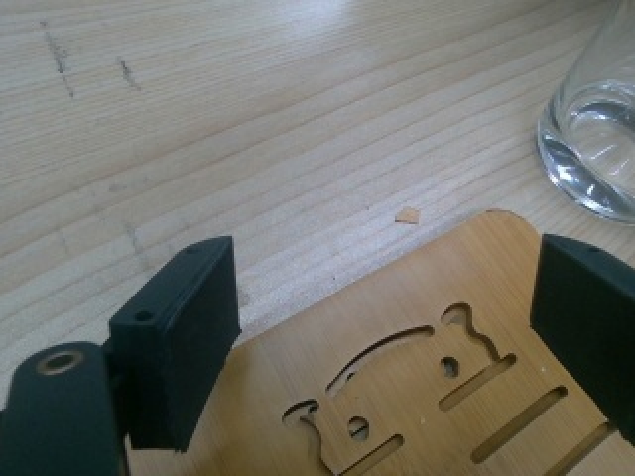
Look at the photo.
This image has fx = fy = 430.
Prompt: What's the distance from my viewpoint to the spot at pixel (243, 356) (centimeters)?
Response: Around 12.1cm.

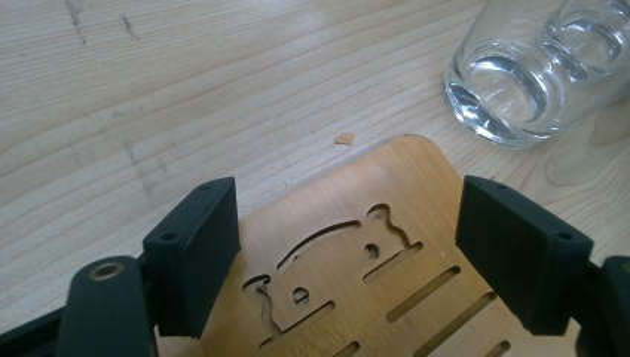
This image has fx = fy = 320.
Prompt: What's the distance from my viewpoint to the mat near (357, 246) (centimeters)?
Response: Around 12.4cm.

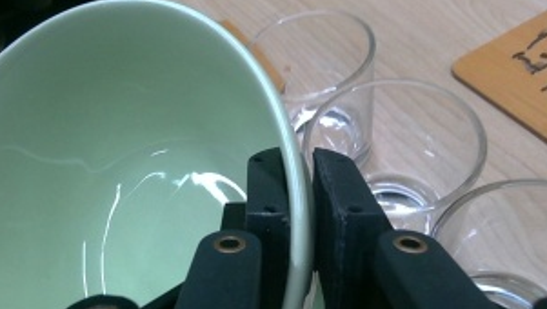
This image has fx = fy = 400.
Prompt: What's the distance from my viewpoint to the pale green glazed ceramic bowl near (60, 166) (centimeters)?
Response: Around 17.8cm.

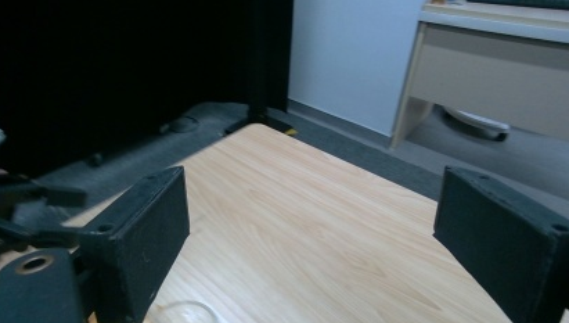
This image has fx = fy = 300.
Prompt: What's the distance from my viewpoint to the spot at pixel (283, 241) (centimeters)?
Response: Around 43.7cm.

